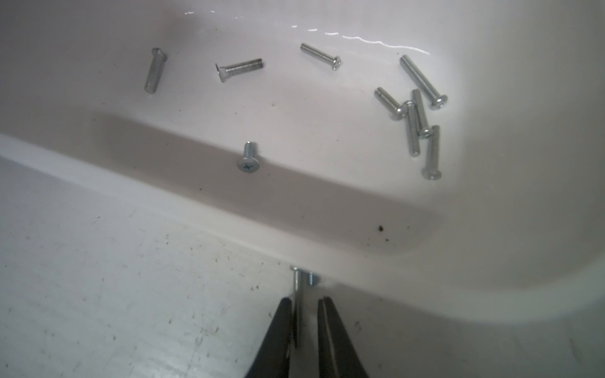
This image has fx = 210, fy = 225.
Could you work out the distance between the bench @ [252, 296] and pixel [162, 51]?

About 17.2 cm

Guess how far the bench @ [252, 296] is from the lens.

About 10.2 cm

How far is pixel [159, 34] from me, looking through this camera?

About 16.3 cm

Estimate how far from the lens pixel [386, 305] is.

About 9.9 cm

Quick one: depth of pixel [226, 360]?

About 9.4 cm

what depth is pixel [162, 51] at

About 15.6 cm

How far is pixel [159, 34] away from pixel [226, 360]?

About 20.9 cm

